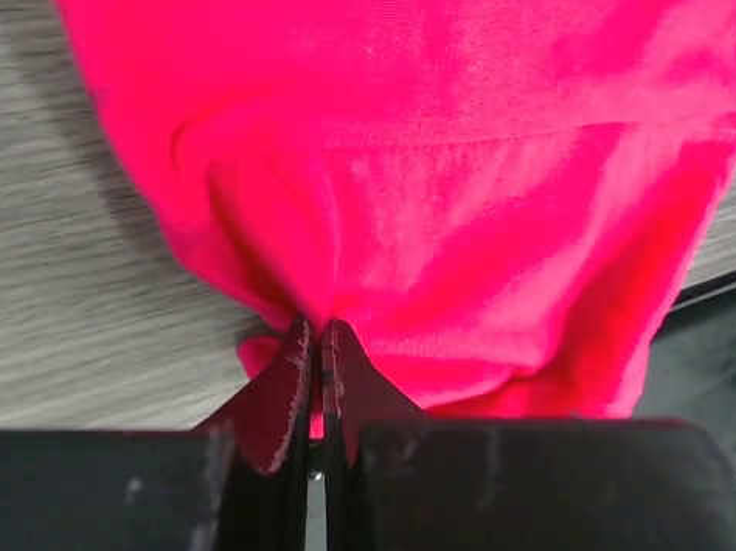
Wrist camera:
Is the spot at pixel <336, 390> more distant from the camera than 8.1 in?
no
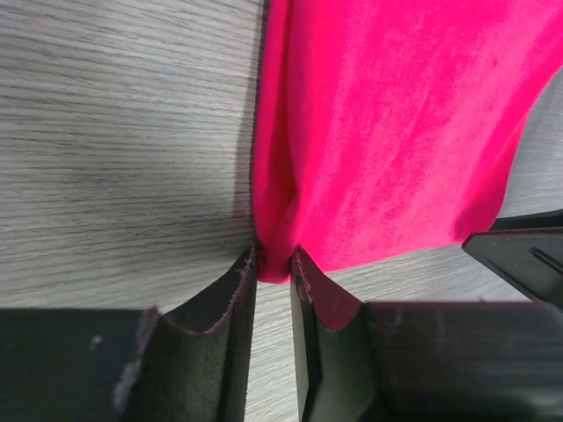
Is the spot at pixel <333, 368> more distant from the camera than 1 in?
yes
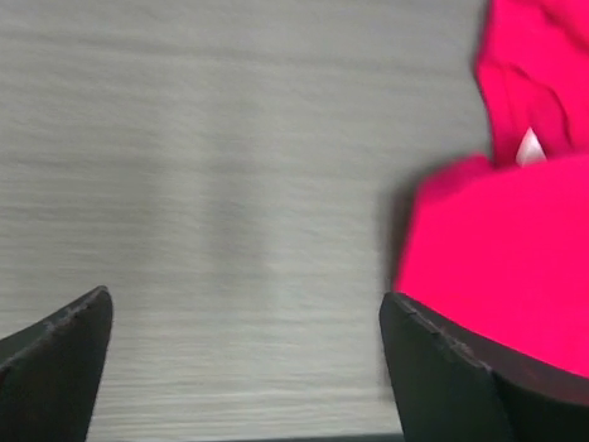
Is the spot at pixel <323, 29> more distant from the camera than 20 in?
no
